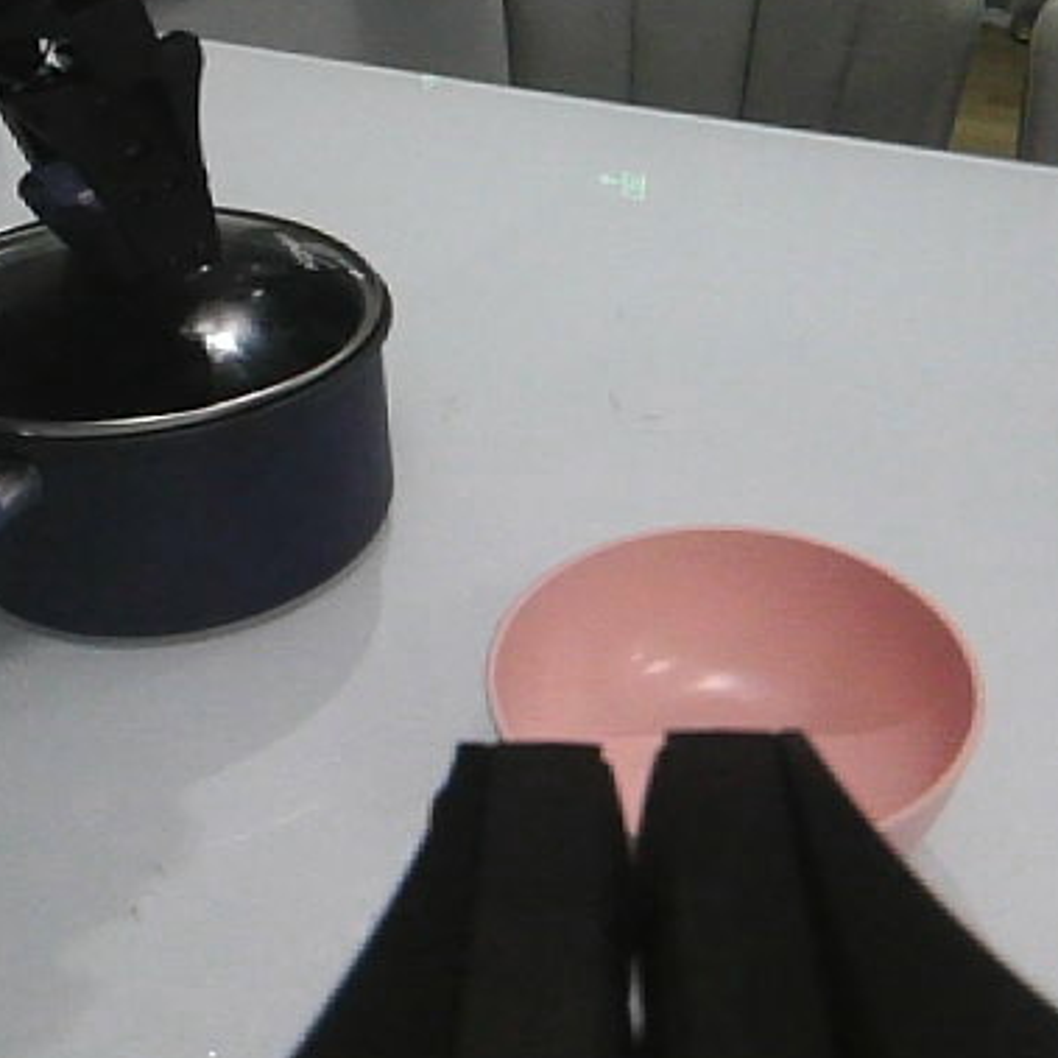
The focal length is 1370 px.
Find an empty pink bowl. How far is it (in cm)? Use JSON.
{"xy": [735, 651], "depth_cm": 43.7}
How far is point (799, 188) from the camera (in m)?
0.837
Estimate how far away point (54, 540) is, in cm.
44.0
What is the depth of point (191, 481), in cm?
43.4
